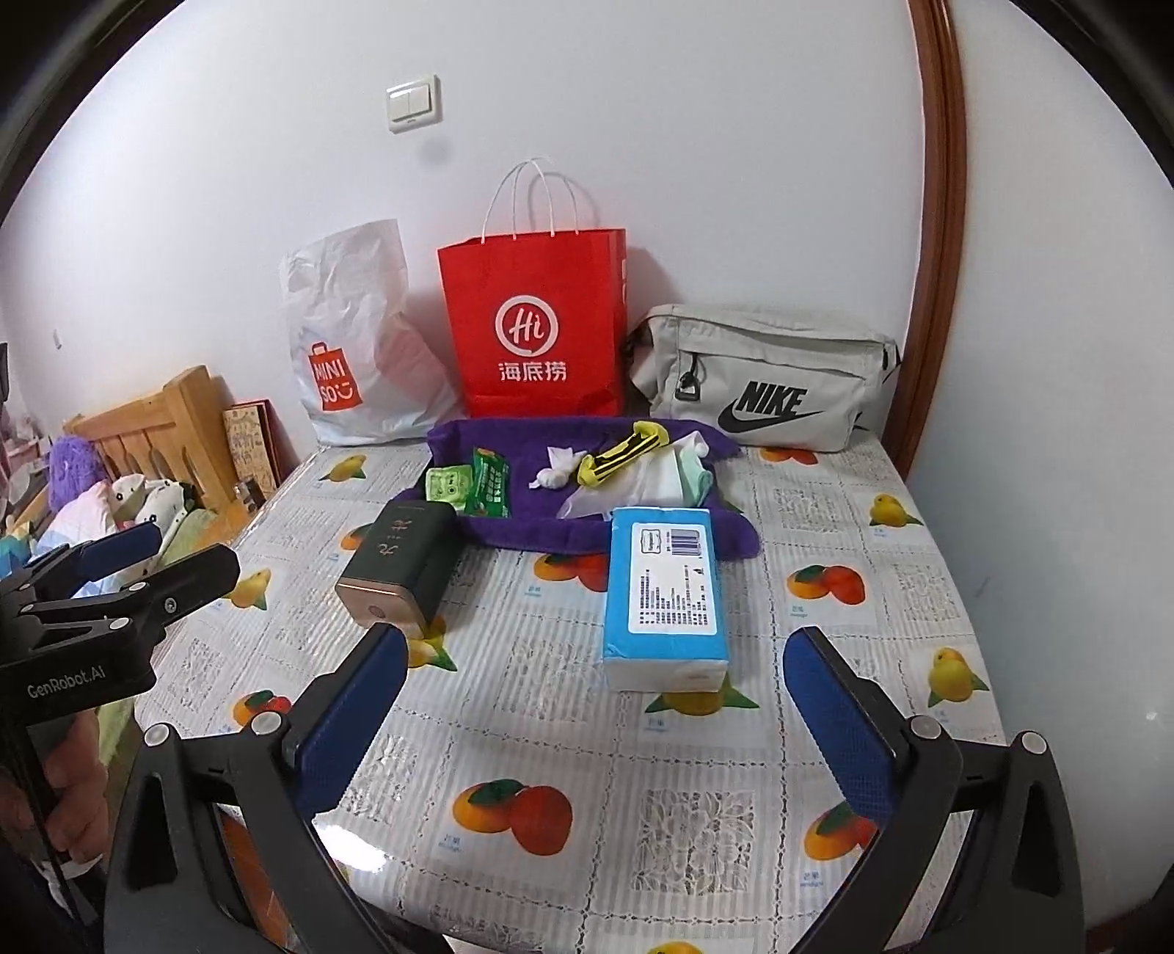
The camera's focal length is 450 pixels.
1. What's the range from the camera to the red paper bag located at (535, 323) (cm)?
54.9 cm.
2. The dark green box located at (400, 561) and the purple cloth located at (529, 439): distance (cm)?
28.3 cm.
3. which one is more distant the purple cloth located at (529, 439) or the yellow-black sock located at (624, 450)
The purple cloth.
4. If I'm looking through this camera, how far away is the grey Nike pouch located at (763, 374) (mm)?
535 mm.
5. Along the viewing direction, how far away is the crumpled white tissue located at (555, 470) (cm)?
52.3 cm.
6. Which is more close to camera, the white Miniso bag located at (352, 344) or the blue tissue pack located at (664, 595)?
The blue tissue pack.
